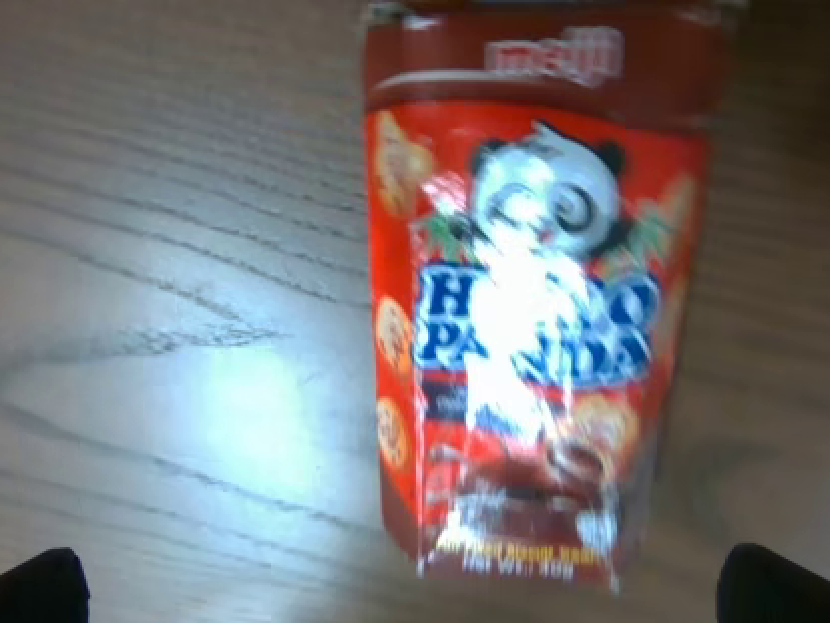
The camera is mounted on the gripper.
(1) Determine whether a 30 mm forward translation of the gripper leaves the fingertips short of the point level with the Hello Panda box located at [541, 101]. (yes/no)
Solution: Yes.
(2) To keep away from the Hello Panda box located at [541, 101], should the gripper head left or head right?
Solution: Left.
